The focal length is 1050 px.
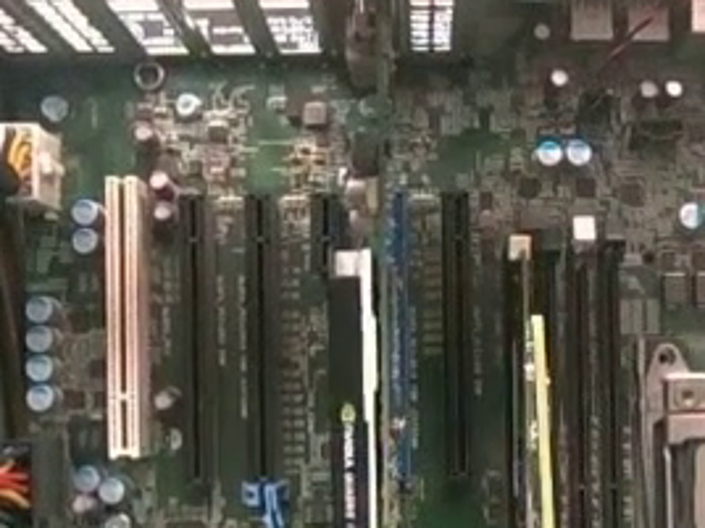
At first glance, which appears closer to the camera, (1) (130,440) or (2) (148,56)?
(1) (130,440)

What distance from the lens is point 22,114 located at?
1.142 feet

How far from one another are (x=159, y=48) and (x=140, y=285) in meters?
0.073

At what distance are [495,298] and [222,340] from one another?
8.7 centimetres

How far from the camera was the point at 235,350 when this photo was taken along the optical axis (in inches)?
13.20

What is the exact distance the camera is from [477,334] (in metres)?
0.331

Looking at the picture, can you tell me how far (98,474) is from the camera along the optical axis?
0.328 meters

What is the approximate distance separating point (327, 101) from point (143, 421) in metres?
0.116

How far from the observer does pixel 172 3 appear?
0.299 meters

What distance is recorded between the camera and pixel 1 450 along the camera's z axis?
1.029 feet

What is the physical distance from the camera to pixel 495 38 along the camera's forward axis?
0.341 metres

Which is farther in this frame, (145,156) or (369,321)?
(145,156)

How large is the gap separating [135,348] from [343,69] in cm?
10.9

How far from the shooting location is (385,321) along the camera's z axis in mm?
265

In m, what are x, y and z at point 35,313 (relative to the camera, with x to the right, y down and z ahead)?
(-0.096, 0.016, 0.333)

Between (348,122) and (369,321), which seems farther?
(348,122)

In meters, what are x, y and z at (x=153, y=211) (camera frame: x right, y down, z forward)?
(-0.061, -0.016, 0.343)
